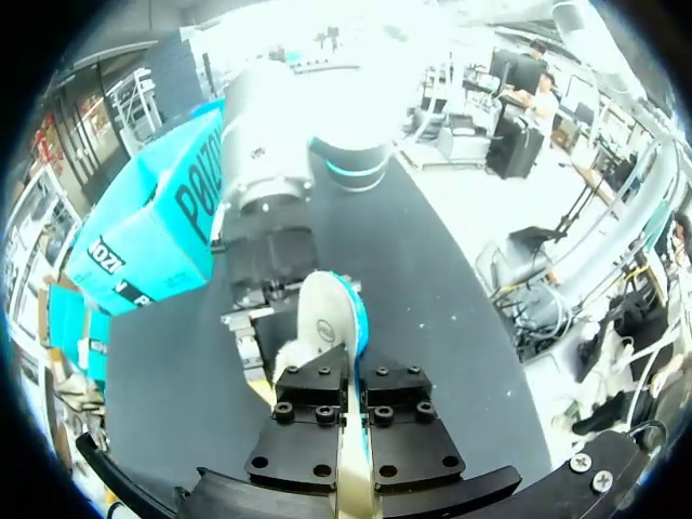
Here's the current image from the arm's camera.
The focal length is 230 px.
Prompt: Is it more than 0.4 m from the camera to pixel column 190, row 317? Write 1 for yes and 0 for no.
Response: 0

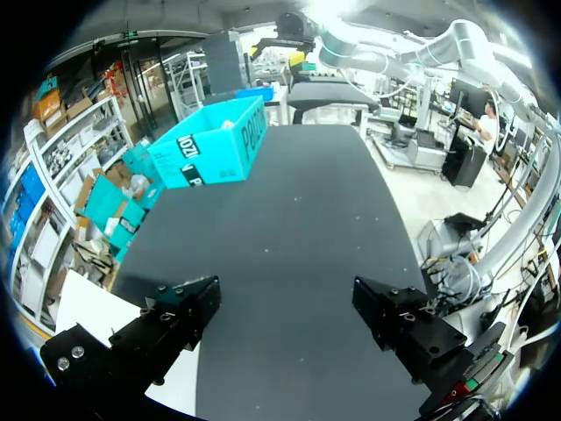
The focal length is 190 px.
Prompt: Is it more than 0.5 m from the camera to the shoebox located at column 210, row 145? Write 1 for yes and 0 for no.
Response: 0

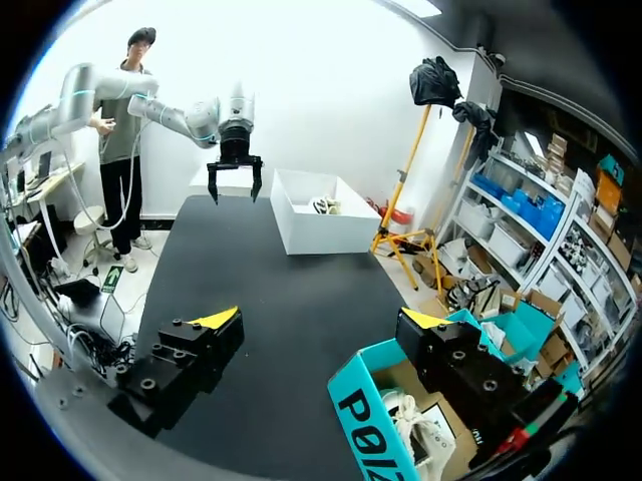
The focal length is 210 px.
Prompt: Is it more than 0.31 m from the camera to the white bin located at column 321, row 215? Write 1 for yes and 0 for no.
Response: 1

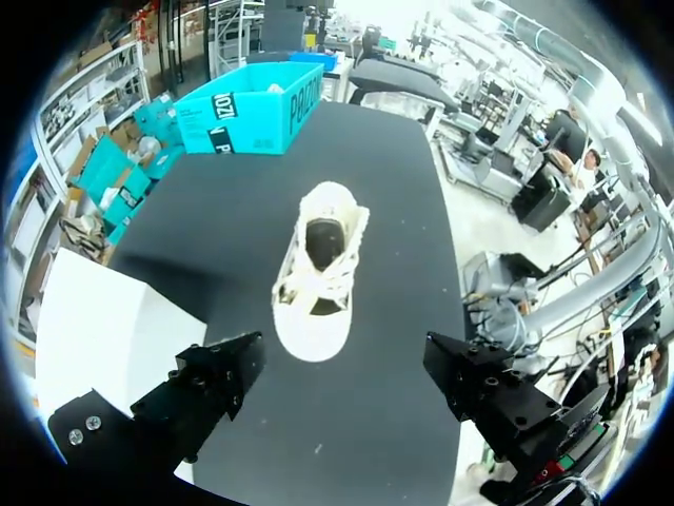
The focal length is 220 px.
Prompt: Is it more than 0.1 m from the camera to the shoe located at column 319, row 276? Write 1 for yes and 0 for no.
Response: 1

